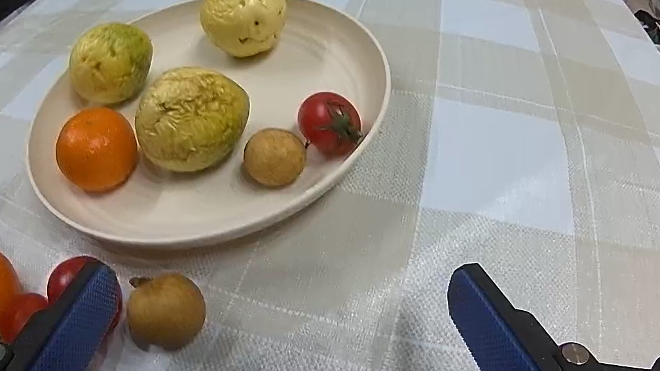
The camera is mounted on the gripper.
If the image were flipped top to bottom before planning, on which side, left or right, would the beige-and-white checked cloth near (494, 163) appear?
right
In a horizontally flipped, selfie-style version of this photo, is the brown pear-like fruit near (165, 309) on the right or left?
right
If one sentence says the yellow-green bumpy citrus near (111, 63) is not left of centre and another says the yellow-green bumpy citrus near (111, 63) is not right of centre, which sentence is wrong, the second or the first?
the first
For a narrow frame that holds only half the photo, left or right, which half should go in so the yellow-green bumpy citrus near (111, 63) is included?
left
